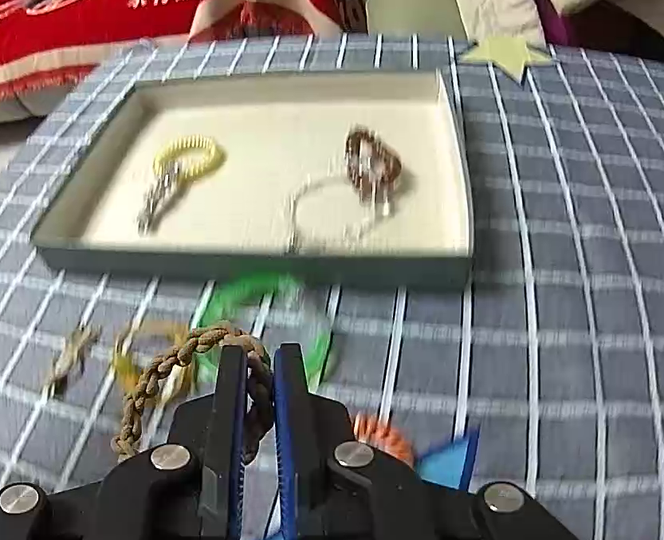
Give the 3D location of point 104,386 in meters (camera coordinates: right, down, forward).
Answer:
(-0.131, 0.071, 0.260)

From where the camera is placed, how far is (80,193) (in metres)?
0.351

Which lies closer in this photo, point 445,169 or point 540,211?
point 540,211

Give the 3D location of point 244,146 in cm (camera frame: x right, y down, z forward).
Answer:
(-7.1, -10.2, 39.2)

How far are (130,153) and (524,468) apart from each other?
0.389 meters

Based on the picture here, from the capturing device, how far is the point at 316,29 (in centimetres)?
94.4

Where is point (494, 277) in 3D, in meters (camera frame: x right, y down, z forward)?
(0.101, 0.005, 0.291)

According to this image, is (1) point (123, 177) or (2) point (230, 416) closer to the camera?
(2) point (230, 416)

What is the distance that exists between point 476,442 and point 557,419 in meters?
0.046

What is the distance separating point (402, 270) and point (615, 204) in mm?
186

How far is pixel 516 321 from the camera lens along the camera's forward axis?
10.65 inches

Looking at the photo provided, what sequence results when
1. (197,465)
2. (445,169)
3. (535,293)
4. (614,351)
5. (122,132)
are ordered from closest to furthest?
(197,465) → (614,351) → (535,293) → (445,169) → (122,132)

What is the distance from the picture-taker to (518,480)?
0.698 ft

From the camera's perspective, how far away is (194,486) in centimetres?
7.2

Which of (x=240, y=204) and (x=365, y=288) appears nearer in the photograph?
(x=365, y=288)

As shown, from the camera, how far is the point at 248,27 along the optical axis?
3.107ft

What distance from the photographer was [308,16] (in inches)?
36.74

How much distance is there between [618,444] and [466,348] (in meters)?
0.104

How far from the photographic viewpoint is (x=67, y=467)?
22.6cm

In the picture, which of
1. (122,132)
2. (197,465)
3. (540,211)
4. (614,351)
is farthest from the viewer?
(122,132)

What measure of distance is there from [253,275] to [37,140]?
1.082 feet

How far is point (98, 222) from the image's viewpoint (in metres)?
0.347

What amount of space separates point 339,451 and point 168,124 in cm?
41.4
